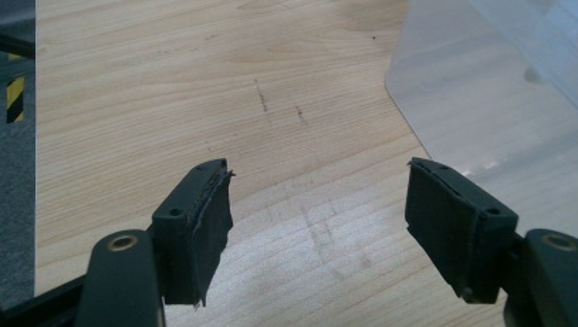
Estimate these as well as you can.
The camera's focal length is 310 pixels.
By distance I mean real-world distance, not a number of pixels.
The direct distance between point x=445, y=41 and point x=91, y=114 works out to 0.222 meters.
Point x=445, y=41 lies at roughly 0.150 meters from the camera.
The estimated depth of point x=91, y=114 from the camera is 0.210 meters.
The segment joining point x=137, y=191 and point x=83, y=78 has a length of 0.106 meters.
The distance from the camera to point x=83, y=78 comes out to 0.224 meters.
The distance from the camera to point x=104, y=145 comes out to 0.199 meters.
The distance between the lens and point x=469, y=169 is 0.165 meters.
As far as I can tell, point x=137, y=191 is 0.185 meters from the camera.
